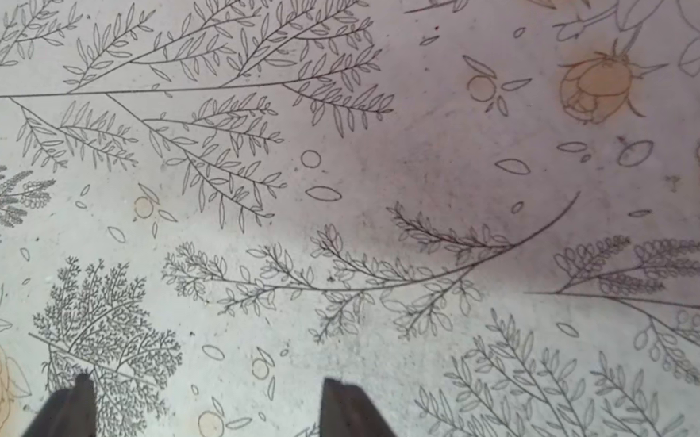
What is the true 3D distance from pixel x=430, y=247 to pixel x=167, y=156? Looks like 3.6 in.
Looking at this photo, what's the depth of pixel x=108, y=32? 7.1 in or so.
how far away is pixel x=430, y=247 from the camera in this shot That's 7.2 in.
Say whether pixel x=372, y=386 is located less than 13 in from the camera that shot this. yes
